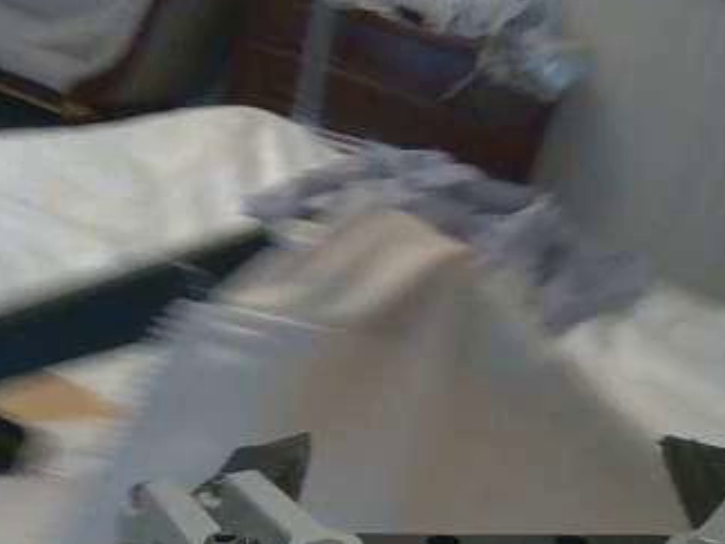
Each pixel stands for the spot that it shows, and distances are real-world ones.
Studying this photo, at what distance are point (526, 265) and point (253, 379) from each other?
0.88 metres

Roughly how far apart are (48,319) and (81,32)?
313.0 centimetres

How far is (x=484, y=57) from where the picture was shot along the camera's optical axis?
2.96 meters

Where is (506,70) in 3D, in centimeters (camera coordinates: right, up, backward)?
(49.2, 68.6, -294.7)

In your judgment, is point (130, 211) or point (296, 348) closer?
point (296, 348)

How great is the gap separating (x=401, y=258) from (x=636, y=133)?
131.38 inches

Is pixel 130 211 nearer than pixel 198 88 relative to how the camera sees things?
Yes

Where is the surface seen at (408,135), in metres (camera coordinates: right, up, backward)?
(0.165, 0.482, -3.093)

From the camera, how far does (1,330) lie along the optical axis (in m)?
0.27

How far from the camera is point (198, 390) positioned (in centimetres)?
26.9

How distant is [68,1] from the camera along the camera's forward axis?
3744mm

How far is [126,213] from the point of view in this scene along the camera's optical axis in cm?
92.7

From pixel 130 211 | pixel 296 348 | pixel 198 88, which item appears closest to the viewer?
pixel 296 348

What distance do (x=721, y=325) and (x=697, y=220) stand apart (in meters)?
2.11

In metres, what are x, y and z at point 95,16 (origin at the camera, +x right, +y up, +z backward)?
(-0.939, 0.903, -3.174)

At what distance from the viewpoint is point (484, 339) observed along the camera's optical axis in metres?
0.28

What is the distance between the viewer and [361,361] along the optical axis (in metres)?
0.27

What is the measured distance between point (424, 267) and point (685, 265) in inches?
135.01

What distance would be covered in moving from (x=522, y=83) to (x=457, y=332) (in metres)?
2.78

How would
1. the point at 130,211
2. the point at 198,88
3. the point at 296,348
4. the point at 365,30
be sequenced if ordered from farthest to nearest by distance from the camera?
the point at 198,88 > the point at 365,30 > the point at 130,211 > the point at 296,348

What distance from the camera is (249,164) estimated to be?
4.399ft

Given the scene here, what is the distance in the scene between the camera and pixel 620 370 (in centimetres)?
100.5
